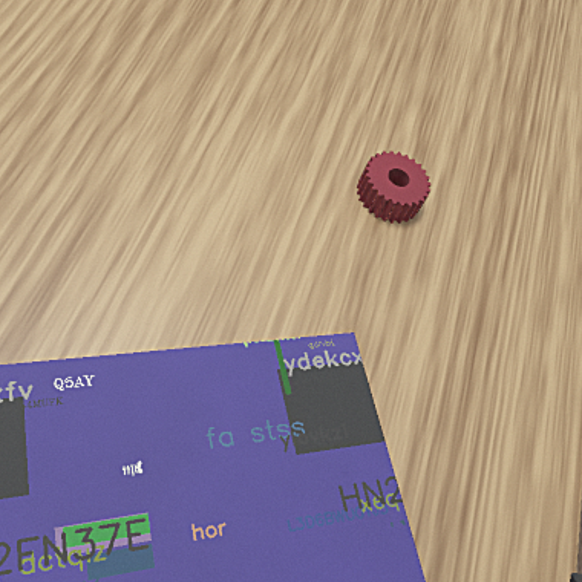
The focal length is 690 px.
| depth offset the gear near column 389, row 196 relative to the box near column 150, row 564 | 8 inches. |
| depth of the spot at pixel column 348, row 267 | 15 inches. |
| the spot at pixel column 418, row 357 depth from viewpoint | 14 inches. |
| the spot at pixel column 77, row 32 depth value | 17 inches. |
| the spot at pixel column 530, row 415 observed depth | 14 inches. |
| the spot at pixel column 542, row 418 depth (from camera) | 14 inches. |
| measured depth of the spot at pixel column 469, row 91 | 20 inches. |
